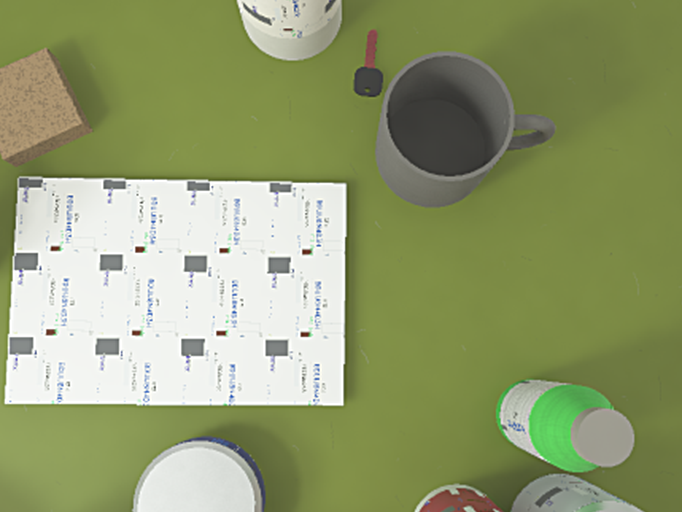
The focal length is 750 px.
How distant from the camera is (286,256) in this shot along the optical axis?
1.802 ft

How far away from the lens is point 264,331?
0.54 metres

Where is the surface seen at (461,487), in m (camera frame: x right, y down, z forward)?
(0.085, 0.164, 0.526)

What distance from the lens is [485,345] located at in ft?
1.81

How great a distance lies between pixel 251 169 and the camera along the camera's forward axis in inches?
22.34

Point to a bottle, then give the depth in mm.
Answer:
[565, 425], 410 mm

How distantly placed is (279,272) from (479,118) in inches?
7.34

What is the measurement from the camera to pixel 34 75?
0.55m

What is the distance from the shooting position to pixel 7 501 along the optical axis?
53.6 centimetres

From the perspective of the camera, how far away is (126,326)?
54.2 centimetres

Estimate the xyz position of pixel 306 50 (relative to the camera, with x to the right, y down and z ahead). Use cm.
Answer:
(-2.6, -15.2, 56.3)

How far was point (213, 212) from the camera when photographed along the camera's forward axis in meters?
0.55
